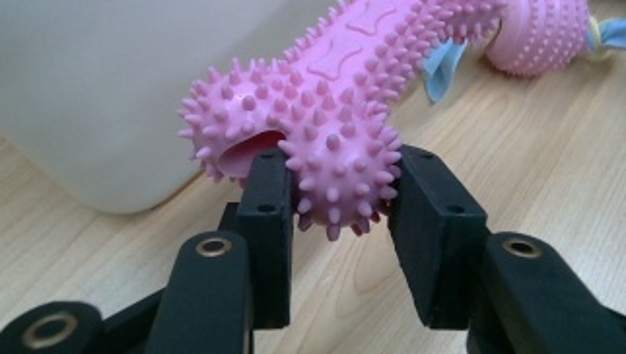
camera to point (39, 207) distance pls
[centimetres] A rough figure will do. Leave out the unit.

22

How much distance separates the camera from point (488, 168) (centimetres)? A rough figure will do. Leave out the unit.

24

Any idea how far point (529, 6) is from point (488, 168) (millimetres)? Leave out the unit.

91

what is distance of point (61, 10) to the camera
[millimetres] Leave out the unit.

109

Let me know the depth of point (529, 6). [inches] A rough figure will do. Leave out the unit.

9

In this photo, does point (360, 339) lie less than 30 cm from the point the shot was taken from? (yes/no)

Yes

